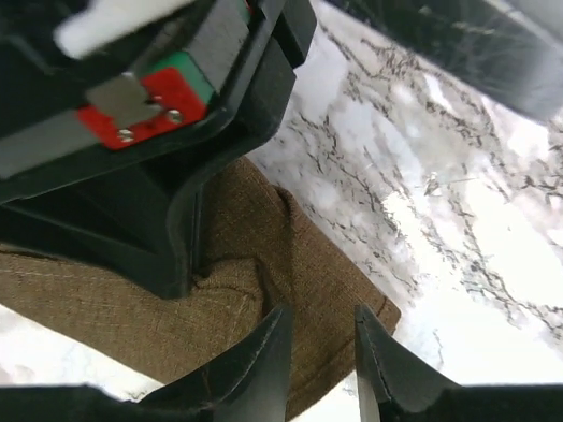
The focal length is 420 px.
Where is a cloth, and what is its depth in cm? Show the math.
Pixel: (268, 258)
Edges: (150, 376), (252, 165)
Apparent span = √((252 - 150)² + (376 - 165)²) = 234 px
Physical span ≈ 9.9 cm
Distance from the camera = focal length × physical span / apparent span = 420 × 9.9 / 234 = 17.8 cm
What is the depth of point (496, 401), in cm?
3.3
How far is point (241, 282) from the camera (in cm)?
16.8
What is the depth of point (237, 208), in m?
0.17
